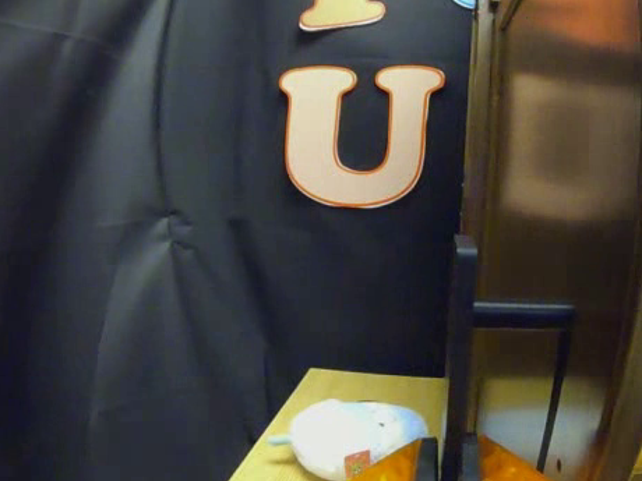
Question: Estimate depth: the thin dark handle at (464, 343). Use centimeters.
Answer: It's 11.4 centimeters away.

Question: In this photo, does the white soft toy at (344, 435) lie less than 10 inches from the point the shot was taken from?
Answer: no

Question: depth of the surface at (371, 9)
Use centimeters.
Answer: It's about 80.4 centimeters away.

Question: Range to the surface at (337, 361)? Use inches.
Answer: Around 37.6 inches.

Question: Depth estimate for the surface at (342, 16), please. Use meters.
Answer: It's roughly 0.820 meters from the lens.

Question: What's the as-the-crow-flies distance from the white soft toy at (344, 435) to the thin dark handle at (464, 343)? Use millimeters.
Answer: Estimated: 465 millimeters.

